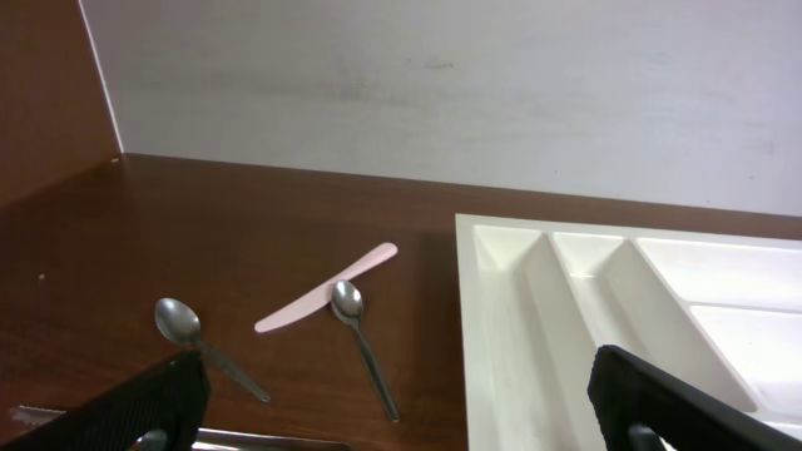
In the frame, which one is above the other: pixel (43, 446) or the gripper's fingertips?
the gripper's fingertips
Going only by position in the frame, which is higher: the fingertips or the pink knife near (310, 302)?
the pink knife near (310, 302)
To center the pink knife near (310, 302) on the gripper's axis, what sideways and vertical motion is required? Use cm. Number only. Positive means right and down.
[-8.4, 15.1]
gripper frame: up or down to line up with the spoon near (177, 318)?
down
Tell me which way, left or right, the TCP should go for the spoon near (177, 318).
left
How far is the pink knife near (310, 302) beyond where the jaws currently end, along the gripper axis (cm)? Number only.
22.9
